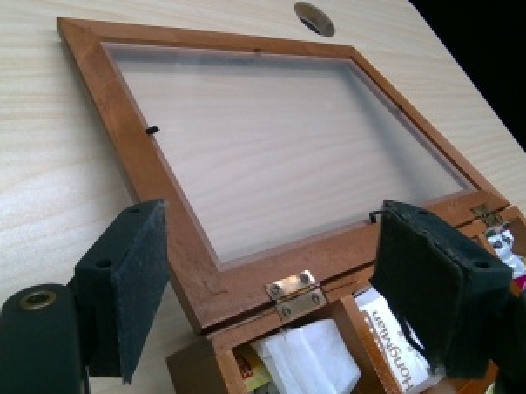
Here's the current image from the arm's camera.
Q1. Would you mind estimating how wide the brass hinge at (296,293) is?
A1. about 1.5 cm

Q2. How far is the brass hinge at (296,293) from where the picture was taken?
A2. about 15.1 cm

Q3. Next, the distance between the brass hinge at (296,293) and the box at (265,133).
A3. about 14.4 cm

